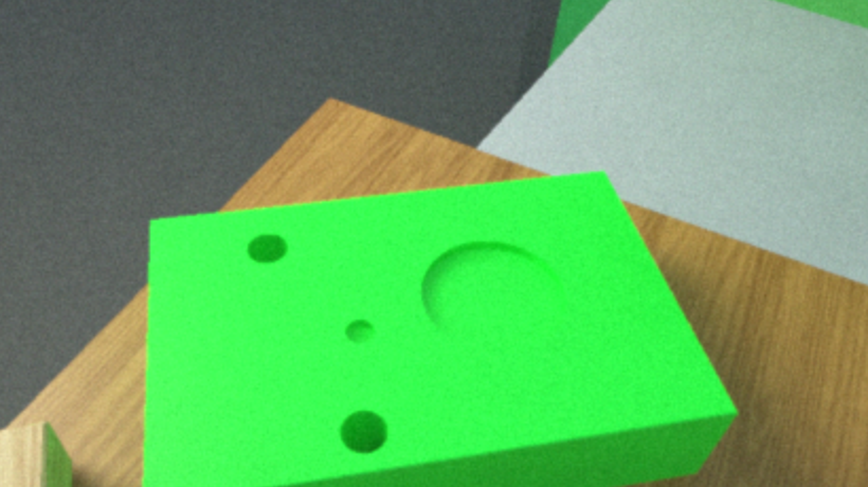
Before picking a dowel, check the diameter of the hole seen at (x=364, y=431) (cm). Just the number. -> 1.4
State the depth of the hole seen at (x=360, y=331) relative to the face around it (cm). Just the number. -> 0.4
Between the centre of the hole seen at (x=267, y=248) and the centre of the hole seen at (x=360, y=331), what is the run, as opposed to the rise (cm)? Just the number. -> 4.9
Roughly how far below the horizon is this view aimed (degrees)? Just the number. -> 47
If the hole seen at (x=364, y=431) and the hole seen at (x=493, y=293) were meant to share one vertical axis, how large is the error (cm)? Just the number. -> 6.8
